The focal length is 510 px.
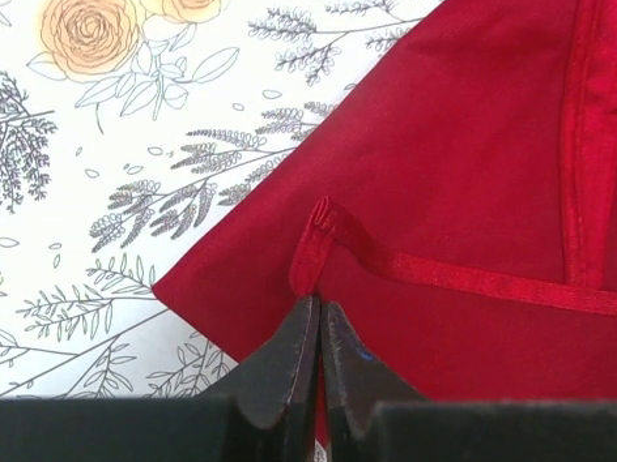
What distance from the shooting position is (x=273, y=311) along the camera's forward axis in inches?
6.72

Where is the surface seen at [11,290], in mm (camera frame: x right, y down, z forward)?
(-109, 22, 189)

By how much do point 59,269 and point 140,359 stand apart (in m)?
0.04

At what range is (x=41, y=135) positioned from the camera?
194mm

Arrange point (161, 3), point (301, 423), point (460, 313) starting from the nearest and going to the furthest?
1. point (301, 423)
2. point (460, 313)
3. point (161, 3)

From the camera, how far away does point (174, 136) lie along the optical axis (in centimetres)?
19.2

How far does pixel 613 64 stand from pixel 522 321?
97mm

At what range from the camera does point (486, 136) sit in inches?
7.17

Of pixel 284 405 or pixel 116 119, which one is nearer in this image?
pixel 284 405

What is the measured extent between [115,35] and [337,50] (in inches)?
3.30

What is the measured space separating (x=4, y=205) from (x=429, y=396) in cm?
16.9

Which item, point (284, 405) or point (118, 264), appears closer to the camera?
point (284, 405)

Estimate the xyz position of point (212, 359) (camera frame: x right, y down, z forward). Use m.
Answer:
(-0.034, 0.046, 0.183)

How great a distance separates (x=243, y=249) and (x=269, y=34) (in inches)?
3.28

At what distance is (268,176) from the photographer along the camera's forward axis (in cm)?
17.6

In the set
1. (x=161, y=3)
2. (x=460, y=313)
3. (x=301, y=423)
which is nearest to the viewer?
(x=301, y=423)

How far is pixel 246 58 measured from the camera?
0.636 feet

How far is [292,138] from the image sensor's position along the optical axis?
0.19 meters

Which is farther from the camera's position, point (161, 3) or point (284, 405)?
point (161, 3)

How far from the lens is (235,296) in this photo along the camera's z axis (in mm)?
172

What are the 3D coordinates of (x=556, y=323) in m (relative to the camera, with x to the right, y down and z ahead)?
(0.088, 0.033, 0.178)

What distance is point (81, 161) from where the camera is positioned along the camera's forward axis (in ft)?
0.63

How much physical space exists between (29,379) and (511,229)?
7.16 inches
